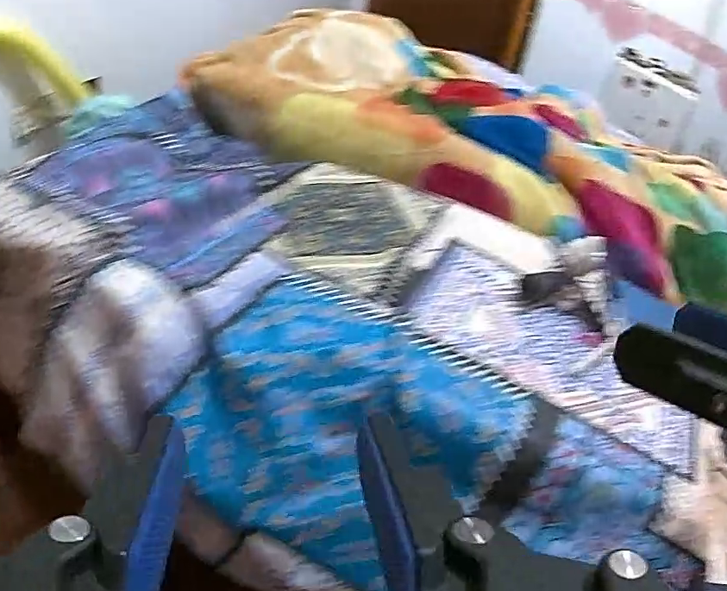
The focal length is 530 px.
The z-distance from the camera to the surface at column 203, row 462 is 38.4 centimetres.
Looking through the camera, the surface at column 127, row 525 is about 7.5 centimetres away.
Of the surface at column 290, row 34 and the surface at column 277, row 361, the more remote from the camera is the surface at column 290, row 34.
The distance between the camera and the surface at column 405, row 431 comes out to 40.5 centimetres.
